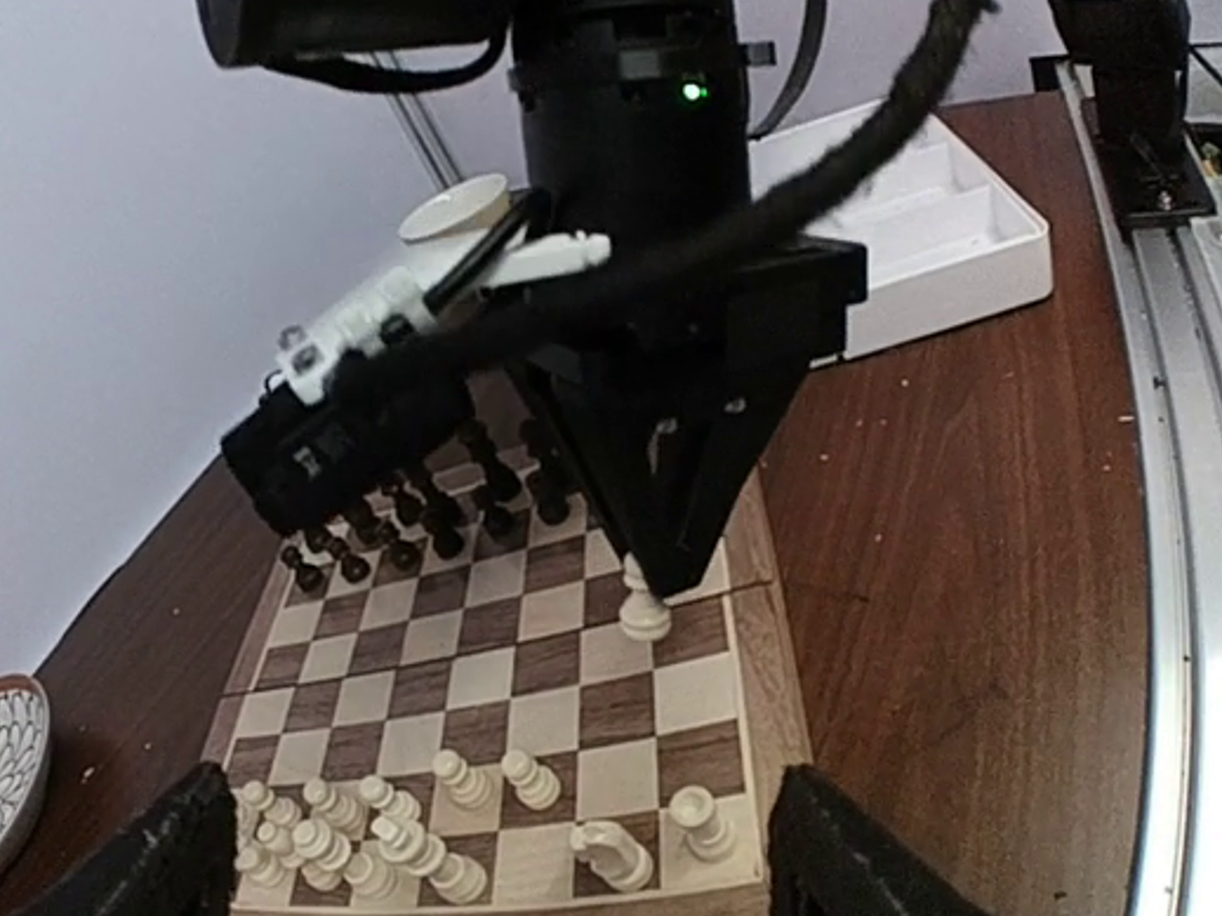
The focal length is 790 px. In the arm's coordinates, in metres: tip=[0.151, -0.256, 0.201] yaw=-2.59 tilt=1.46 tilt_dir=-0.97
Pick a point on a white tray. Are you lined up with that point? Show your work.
White tray: at (975, 260)
Spot straight below the gripper: below the picture
Offset right in the picture ~ 0.209 m
Offset up in the picture ~ 0.295 m
Picture right, in the arm's axes = (cos(yaw), sin(yaw)) = (cos(-2.59), sin(-2.59)) = (-0.852, -0.524)
Picture up, in the arm's axes = (-sin(yaw), cos(yaw)) = (0.524, -0.852)
Move = offset right * picture right + offset up * picture up = 0.209 * (-0.852, -0.524) + 0.295 * (0.524, -0.852) = (-0.023, -0.361) m
New position = tip + move = (0.151, -0.256) + (-0.023, -0.361) = (0.128, -0.617) m
Length of the move = sqrt((-0.023)**2 + (-0.361)**2) = 0.362 m
Lined up (within 0.02 m)? 0.362 >= 0.02, so no
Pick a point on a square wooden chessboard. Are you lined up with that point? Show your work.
Square wooden chessboard: at (488, 651)
Spot straight below the gripper: below the picture
Offset right in the picture ~ -0.081 m
Offset up in the picture ~ 0.179 m
Picture right, in the arm's axes = (cos(yaw), sin(yaw)) = (cos(-2.59), sin(-2.59)) = (-0.852, -0.524)
Picture up, in the arm's axes = (-sin(yaw), cos(yaw)) = (0.524, -0.852)
Move = offset right * picture right + offset up * picture up = -0.081 * (-0.852, -0.524) + 0.179 * (0.524, -0.852) = (0.163, -0.110) m
New position = tip + move = (0.151, -0.256) + (0.163, -0.110) = (0.314, -0.366) m
Length of the move = sqrt(0.163**2 + (-0.110)**2) = 0.197 m
Lined up (within 0.02 m)? 0.197 >= 0.02, so no
